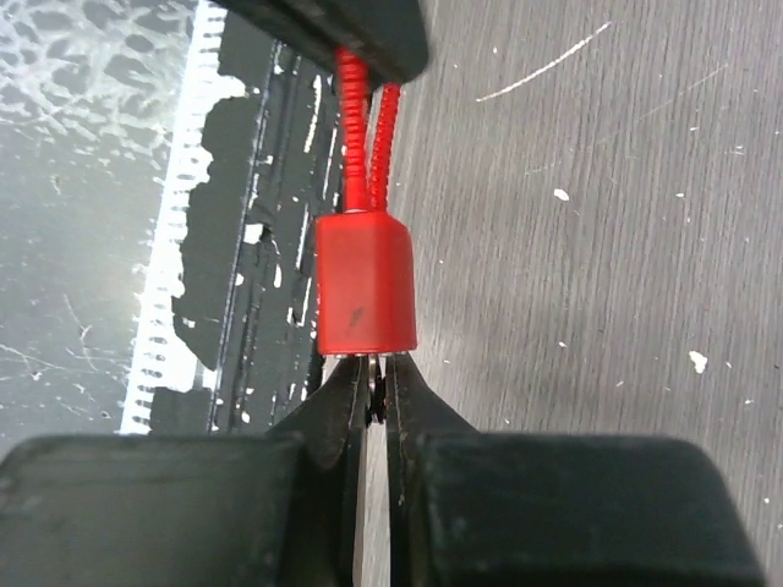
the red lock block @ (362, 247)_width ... 2.1 centimeters
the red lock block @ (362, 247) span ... 3.0 centimeters
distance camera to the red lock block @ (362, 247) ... 10.2 centimeters
